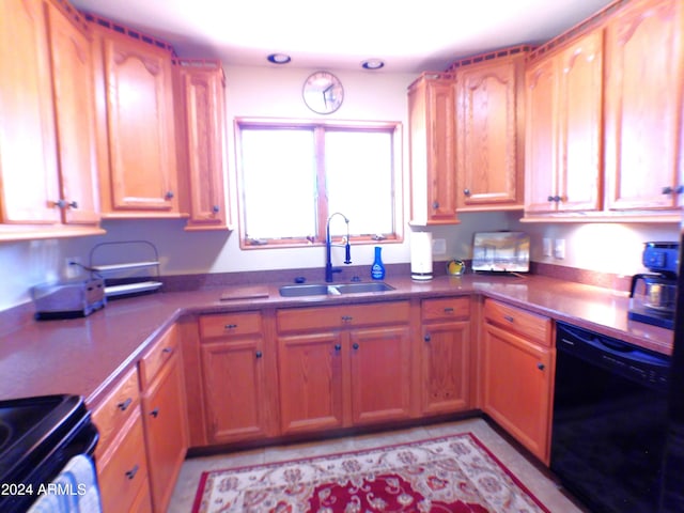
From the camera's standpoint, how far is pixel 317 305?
196 cm

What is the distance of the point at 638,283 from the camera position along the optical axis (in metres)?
1.67

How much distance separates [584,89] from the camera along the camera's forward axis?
5.67 ft

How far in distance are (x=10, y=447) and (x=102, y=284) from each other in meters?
1.32

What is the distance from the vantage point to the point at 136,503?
119 cm

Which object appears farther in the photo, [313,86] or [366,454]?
[313,86]

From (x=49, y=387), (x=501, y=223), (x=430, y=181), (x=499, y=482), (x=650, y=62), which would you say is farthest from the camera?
(x=501, y=223)

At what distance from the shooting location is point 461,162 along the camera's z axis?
7.57 ft

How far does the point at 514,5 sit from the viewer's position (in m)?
1.77

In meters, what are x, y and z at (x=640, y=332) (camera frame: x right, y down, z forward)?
(1.10, 0.28, 1.24)

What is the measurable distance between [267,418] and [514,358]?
1.46m

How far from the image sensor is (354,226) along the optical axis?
265 cm

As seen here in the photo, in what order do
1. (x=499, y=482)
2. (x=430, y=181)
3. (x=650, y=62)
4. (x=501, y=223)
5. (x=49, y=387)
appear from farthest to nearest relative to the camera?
1. (x=501, y=223)
2. (x=430, y=181)
3. (x=499, y=482)
4. (x=650, y=62)
5. (x=49, y=387)

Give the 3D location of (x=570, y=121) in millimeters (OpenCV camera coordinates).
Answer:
(1237, -733, 1821)

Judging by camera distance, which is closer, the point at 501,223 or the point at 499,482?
the point at 499,482

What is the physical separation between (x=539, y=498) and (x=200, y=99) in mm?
2783

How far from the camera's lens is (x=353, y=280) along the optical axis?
8.18 ft

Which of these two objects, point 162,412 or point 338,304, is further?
point 338,304

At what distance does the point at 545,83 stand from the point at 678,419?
191 cm

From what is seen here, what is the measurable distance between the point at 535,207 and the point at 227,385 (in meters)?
2.13

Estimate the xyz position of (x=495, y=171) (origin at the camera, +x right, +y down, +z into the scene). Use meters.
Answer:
(1.02, -0.57, 2.24)

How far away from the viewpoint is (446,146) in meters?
2.31

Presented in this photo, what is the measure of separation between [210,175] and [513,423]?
229cm
